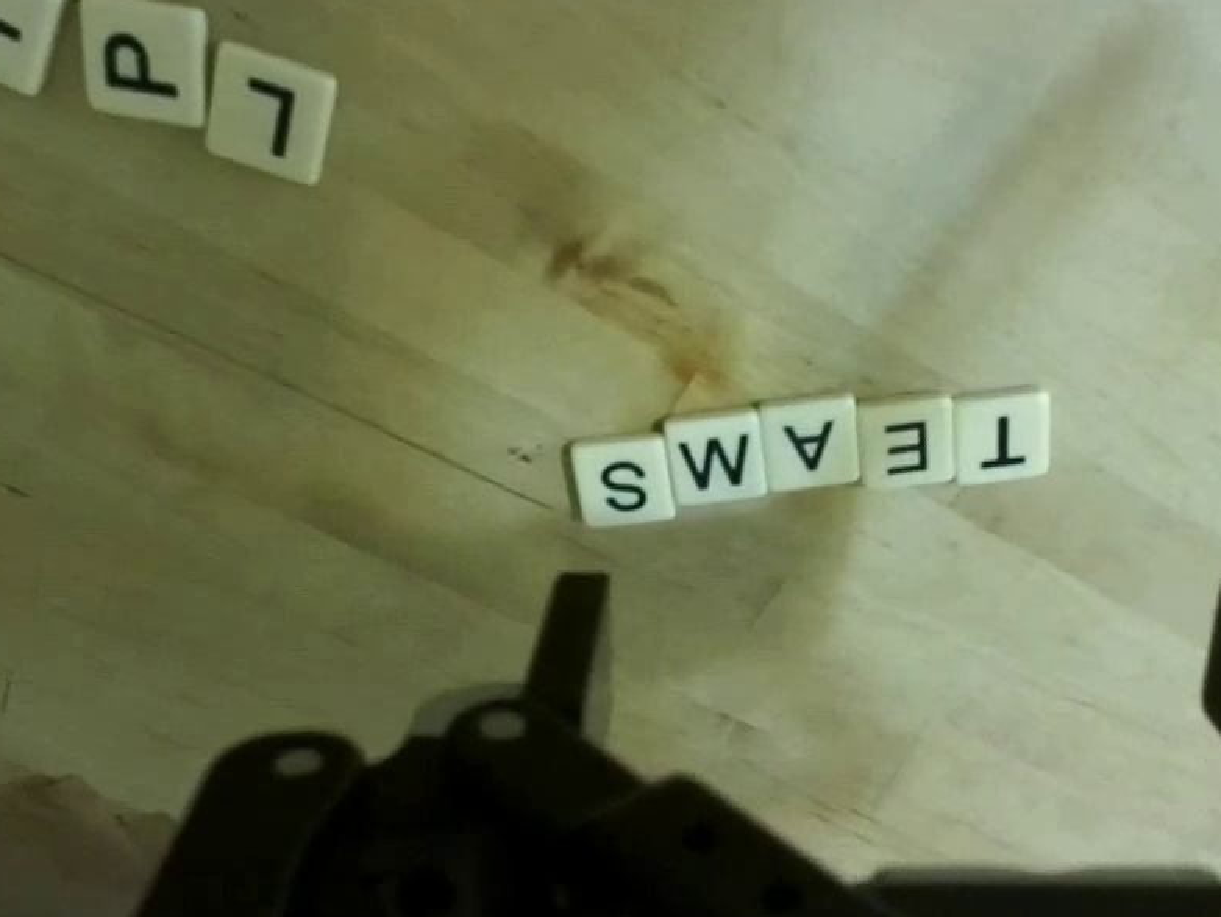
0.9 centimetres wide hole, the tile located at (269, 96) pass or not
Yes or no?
no

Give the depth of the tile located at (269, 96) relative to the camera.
18.9 centimetres

